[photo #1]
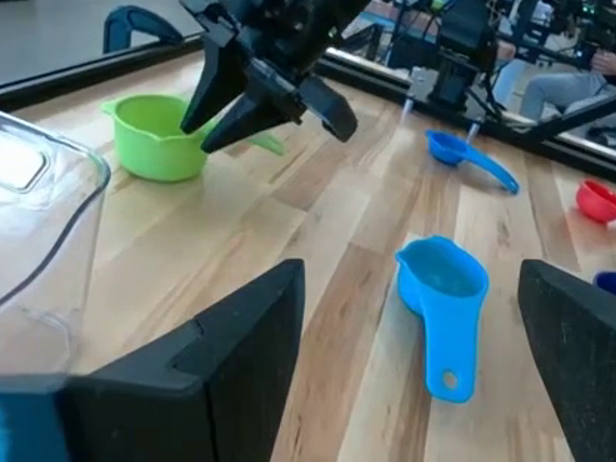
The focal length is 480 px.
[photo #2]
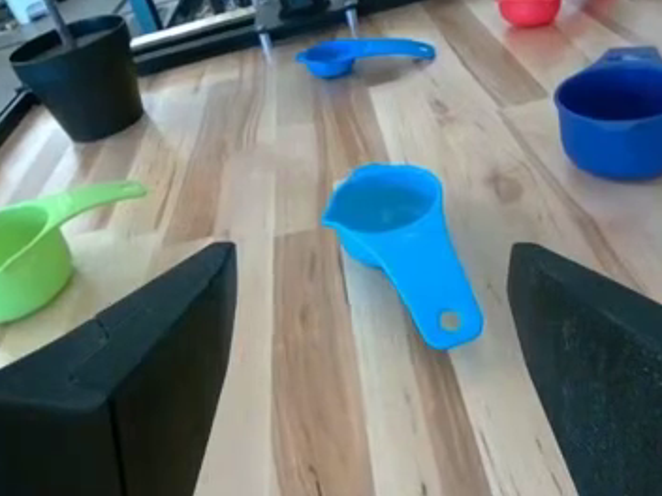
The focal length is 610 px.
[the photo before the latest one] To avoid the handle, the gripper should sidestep left.
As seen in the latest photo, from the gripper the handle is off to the left.
